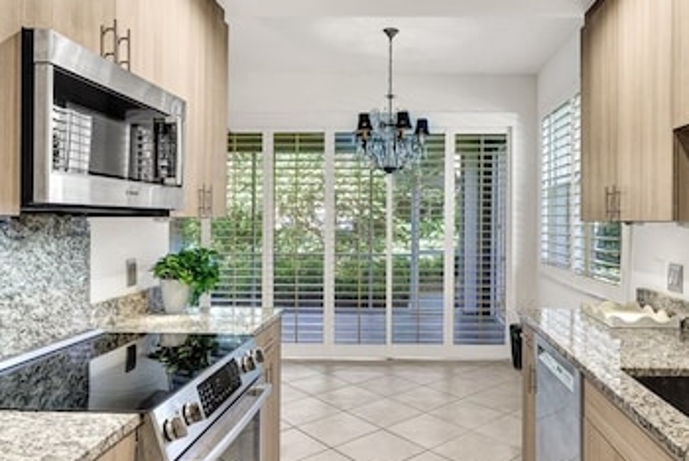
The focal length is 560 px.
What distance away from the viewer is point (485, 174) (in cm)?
508

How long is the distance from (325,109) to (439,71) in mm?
1102

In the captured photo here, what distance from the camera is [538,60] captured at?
14.8 feet

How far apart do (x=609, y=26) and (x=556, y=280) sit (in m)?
2.54

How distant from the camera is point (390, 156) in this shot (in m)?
4.29

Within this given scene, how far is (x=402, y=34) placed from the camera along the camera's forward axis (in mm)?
3993

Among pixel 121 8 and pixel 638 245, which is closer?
pixel 121 8

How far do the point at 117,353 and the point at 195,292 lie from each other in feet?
3.12

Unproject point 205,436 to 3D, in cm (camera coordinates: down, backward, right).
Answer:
(58, -164, -38)

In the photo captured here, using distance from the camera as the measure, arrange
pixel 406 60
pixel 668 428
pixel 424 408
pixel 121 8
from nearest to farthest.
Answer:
pixel 668 428
pixel 121 8
pixel 424 408
pixel 406 60

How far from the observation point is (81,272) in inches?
93.4

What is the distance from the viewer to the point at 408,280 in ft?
16.9

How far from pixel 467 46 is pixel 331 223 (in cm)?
198

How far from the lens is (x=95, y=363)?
1907 millimetres

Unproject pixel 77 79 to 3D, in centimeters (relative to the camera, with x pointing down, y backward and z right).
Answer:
(-42, -160, -72)

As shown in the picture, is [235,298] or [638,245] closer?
[638,245]

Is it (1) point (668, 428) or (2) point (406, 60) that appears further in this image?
(2) point (406, 60)

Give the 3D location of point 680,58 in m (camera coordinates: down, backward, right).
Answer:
(-0.57, -1.73, 1.12)

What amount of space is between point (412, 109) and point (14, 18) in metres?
3.96

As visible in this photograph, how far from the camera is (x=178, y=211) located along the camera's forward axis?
7.75 feet

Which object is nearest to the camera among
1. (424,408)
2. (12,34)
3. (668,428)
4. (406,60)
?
(668,428)

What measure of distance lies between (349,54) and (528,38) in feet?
4.71

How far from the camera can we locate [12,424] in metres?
1.36
